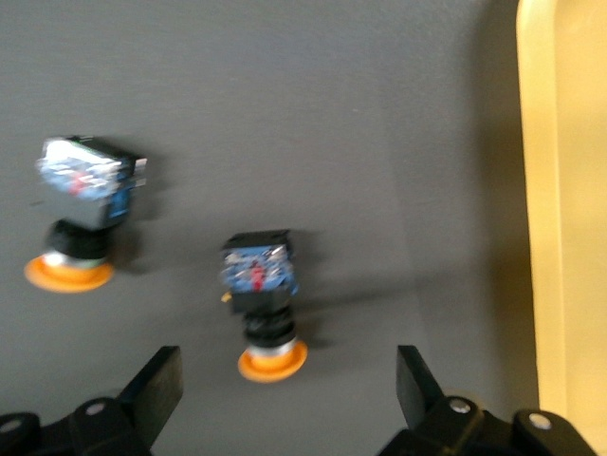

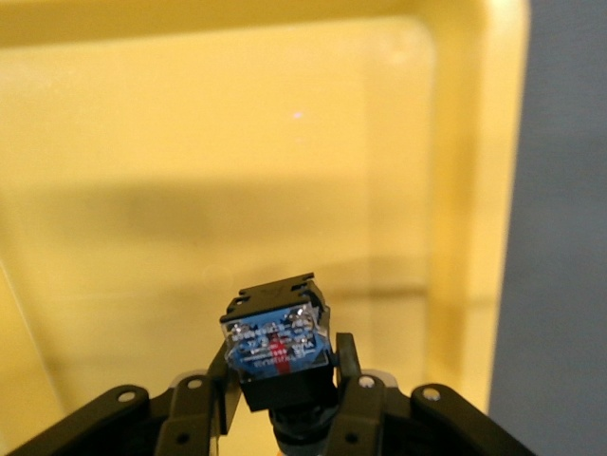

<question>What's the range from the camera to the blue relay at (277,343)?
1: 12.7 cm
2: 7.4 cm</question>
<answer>1</answer>
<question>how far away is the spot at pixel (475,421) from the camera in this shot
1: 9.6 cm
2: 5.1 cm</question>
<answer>1</answer>
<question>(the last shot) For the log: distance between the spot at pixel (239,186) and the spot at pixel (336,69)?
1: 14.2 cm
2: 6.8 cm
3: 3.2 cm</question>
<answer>2</answer>
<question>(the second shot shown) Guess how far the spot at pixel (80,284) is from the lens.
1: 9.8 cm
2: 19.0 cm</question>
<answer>2</answer>
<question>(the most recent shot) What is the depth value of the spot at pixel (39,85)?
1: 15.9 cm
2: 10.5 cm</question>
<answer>1</answer>
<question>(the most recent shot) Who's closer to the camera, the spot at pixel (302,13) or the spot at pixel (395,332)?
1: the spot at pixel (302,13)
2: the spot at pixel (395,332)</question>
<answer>1</answer>
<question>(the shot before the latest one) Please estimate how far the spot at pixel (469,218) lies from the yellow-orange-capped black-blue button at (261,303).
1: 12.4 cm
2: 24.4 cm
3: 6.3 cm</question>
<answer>1</answer>
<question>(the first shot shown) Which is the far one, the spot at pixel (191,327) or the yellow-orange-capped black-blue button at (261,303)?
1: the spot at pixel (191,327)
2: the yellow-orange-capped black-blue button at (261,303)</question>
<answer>1</answer>
